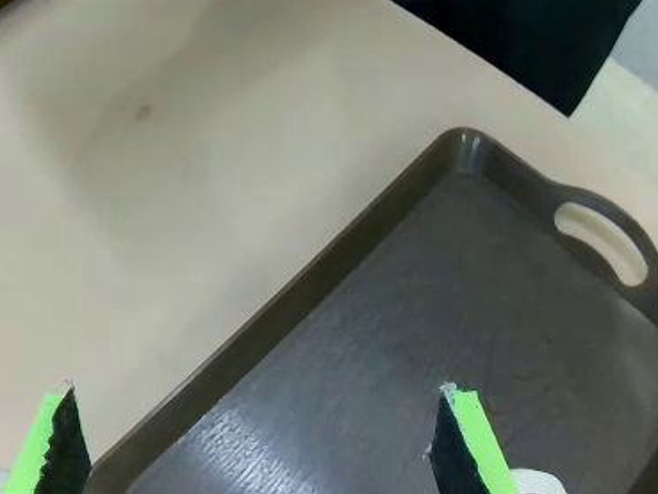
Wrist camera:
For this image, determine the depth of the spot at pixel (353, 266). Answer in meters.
Depth: 0.455 m.
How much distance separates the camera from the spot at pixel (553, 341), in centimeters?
Approximately 41.4 cm.
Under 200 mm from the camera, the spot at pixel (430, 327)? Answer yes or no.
no
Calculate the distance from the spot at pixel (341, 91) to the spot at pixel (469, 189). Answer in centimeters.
~13.6 cm
